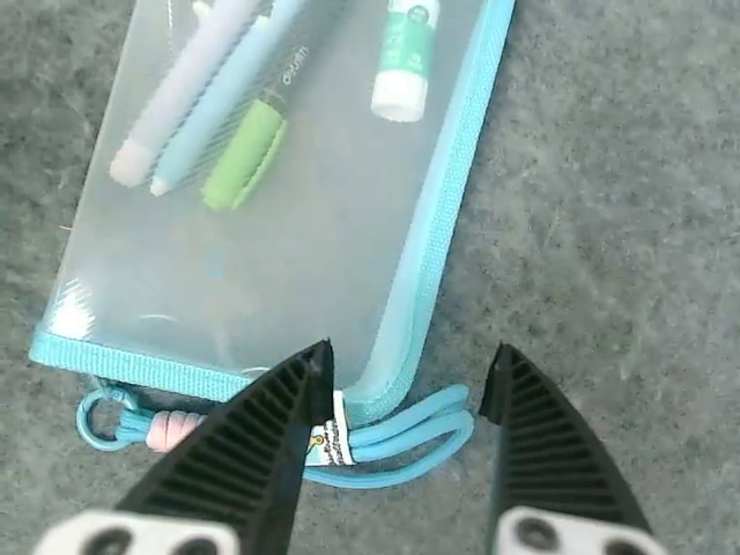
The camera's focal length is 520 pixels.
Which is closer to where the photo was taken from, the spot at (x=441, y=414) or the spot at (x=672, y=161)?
spot at (x=441, y=414)
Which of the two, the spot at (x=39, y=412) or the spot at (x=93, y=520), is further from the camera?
spot at (x=39, y=412)
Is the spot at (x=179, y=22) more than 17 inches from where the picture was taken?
no
